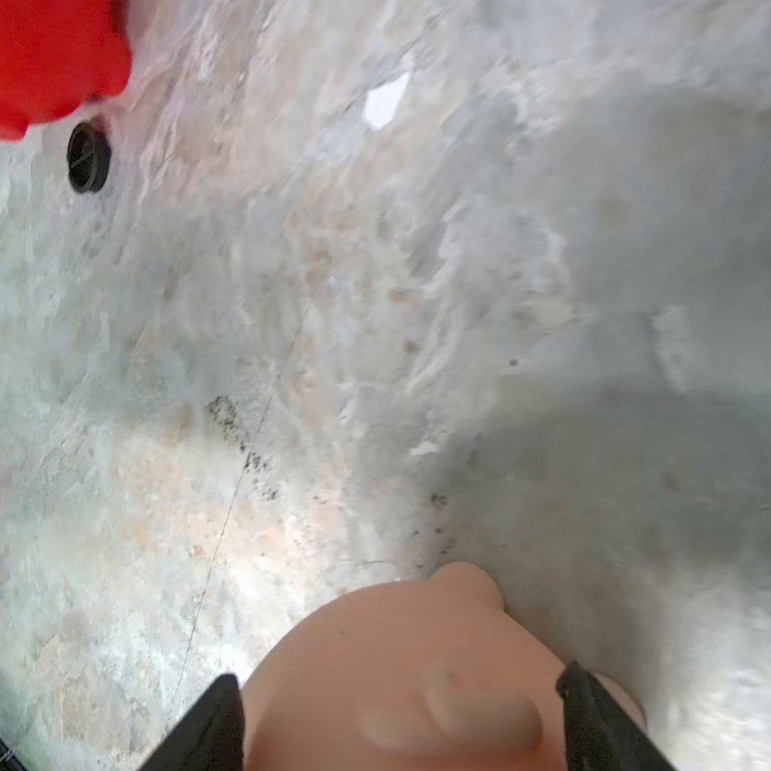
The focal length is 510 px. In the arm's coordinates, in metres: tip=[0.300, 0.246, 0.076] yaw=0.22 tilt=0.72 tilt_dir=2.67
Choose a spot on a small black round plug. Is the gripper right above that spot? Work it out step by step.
Small black round plug: at (86, 155)
Going straight down, the gripper lands at: (528, 586)
Offset right in the image ≈ -0.243 m
Offset up in the image ≈ 0.176 m
Image right, in the arm's axes = (cos(yaw), sin(yaw)) = (cos(0.22), sin(0.22)) = (0.976, 0.218)
Image up, in the arm's axes = (-sin(yaw), cos(yaw)) = (-0.218, 0.976)
Move = offset right × image right + offset up × image up = -0.243 × (0.976, 0.218) + 0.176 × (-0.218, 0.976) = (-0.276, 0.119) m
New position = tip + move = (0.300, 0.246) + (-0.276, 0.119) = (0.024, 0.365) m
Length of the move = √((-0.276)² + 0.119²) = 0.301 m
Lined up (within 0.02 m)? 0.301 ≥ 0.02, so no
